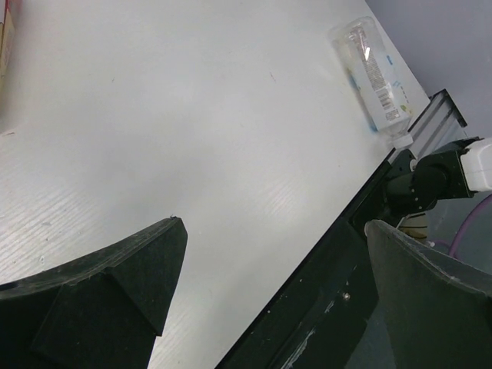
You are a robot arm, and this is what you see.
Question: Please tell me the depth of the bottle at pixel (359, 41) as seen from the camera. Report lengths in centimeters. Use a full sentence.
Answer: The bottle at pixel (359, 41) is at a depth of 51.1 centimeters.

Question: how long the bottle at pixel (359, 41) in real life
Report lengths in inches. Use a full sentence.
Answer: Lengthwise, the bottle at pixel (359, 41) comes in at around 8.3 inches.

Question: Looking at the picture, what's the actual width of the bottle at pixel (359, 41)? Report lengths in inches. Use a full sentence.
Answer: To grasp the bottle at pixel (359, 41), the gripper must open about 2.3 inches.

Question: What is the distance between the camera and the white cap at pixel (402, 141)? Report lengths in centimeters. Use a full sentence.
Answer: The camera sees the white cap at pixel (402, 141) at a depth of 53.2 centimeters.

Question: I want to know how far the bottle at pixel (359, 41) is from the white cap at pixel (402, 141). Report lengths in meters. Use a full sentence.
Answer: The segment joining the bottle at pixel (359, 41) and the white cap at pixel (402, 141) has a length of 0.169 meters.

